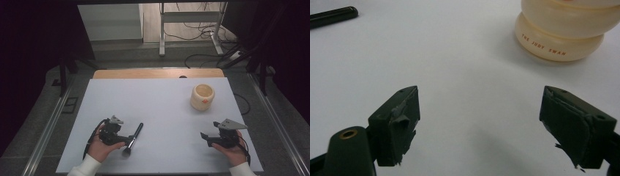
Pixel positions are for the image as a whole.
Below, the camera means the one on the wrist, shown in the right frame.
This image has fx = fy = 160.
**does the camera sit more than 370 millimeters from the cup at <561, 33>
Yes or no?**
no

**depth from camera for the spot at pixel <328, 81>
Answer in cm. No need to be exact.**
19 centimeters

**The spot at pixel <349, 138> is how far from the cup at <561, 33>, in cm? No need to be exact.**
19 centimeters

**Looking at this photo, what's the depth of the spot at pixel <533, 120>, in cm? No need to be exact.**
15 centimeters

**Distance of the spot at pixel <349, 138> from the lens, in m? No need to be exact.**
0.06 meters

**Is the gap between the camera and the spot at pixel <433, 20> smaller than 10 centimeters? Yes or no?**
no

